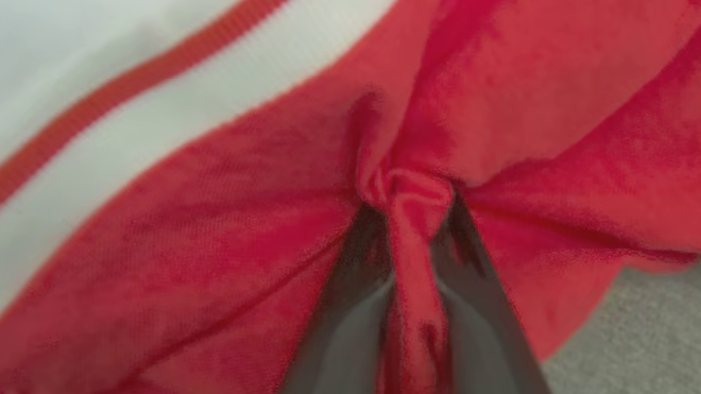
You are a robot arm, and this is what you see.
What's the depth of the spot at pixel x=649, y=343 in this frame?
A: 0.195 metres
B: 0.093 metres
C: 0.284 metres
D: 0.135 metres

B

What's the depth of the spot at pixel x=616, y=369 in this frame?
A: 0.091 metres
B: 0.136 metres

A

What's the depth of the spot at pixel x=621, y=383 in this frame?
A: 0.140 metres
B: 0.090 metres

B

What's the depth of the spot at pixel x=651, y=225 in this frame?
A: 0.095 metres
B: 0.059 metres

A

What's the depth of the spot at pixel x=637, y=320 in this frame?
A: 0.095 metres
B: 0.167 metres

A

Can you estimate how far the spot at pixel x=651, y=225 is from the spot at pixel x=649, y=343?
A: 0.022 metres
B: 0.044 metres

A

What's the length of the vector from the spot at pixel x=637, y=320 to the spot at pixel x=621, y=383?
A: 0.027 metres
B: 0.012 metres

B

